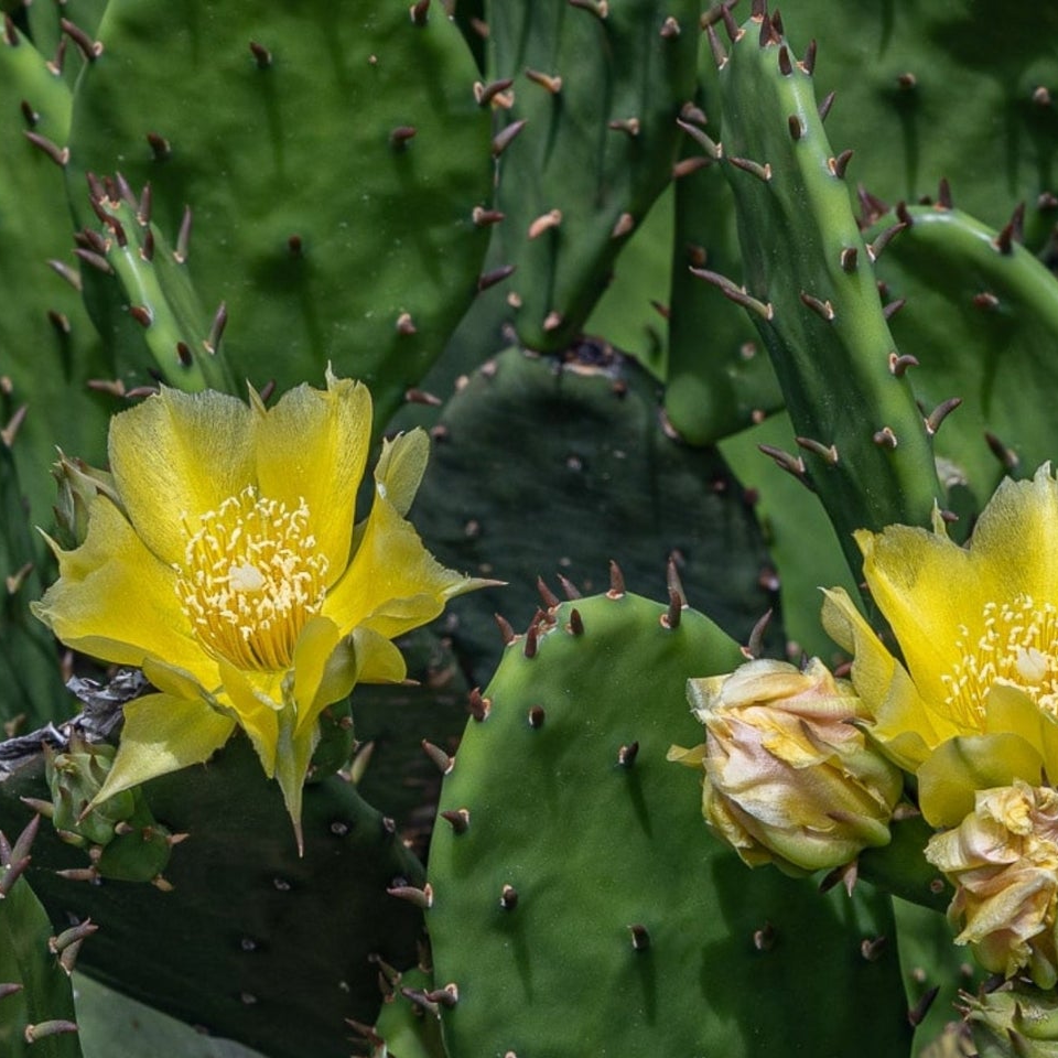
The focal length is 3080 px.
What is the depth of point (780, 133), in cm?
57.7
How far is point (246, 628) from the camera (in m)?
0.577
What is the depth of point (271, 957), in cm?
63.5
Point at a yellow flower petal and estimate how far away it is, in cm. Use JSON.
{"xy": [316, 459], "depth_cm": 59.5}
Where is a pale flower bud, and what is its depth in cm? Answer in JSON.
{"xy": [789, 766], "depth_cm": 53.8}
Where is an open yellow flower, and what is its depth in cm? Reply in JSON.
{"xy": [247, 573], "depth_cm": 57.7}
